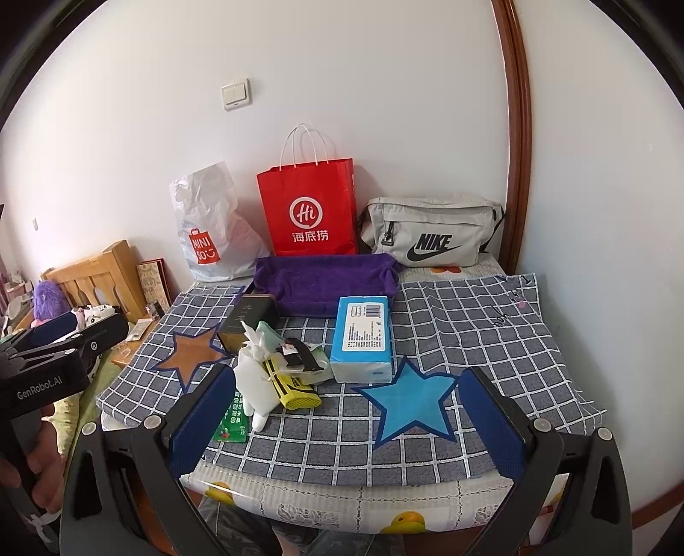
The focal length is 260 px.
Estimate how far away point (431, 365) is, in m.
0.407
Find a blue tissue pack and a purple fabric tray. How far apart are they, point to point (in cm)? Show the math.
Blue tissue pack: at (364, 338), depth ~ 40.3 cm
Purple fabric tray: at (325, 285), depth ~ 63.6 cm
Offset in the image plane ~ 11.8 cm
Depth offset = 63.6 - 40.3 = 23.3 cm
Total distance = sqrt(offset in the image plane**2 + depth offset**2) = sqrt(11.8**2 + 23.3**2) = 26.1 cm
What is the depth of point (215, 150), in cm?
65.5
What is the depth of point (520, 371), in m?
0.364
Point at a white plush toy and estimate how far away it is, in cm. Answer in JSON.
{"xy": [257, 385], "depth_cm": 34.0}
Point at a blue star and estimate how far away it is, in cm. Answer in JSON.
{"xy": [411, 404], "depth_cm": 35.2}
